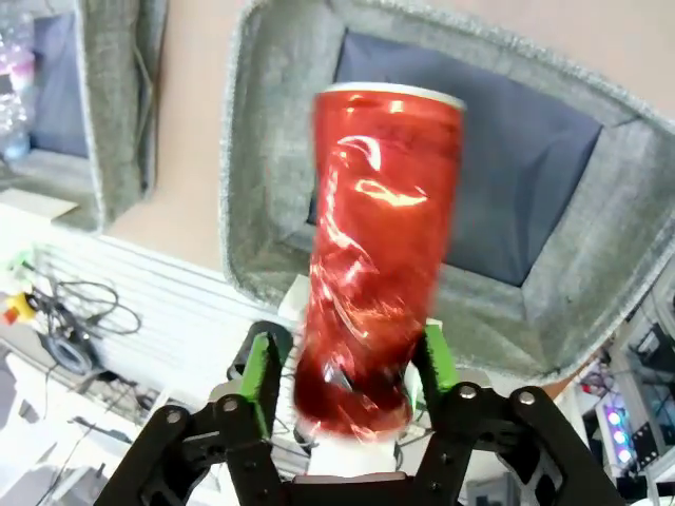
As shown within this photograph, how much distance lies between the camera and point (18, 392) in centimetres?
82.1

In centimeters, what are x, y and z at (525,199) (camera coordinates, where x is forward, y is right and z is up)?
(28.0, 15.0, 4.9)

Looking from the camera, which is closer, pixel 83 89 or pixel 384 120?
pixel 384 120

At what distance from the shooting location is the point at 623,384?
1097 mm

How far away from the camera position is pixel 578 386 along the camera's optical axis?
1429 mm

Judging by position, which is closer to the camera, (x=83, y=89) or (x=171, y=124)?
(x=83, y=89)

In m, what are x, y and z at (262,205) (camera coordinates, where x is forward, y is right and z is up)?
(0.307, -0.061, 0.046)

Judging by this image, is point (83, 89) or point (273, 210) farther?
point (273, 210)

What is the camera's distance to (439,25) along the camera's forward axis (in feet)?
0.668

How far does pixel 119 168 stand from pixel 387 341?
26.1 cm

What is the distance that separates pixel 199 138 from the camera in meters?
0.312

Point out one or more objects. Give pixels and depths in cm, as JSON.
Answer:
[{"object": "red can", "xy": [380, 265], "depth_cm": 12.8}]

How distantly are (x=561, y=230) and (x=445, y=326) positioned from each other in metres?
0.126

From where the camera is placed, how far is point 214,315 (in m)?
0.633

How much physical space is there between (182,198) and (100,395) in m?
0.746

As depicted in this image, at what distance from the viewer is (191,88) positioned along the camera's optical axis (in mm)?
287

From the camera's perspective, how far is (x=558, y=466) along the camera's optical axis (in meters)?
0.076

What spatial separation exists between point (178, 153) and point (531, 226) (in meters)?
0.314
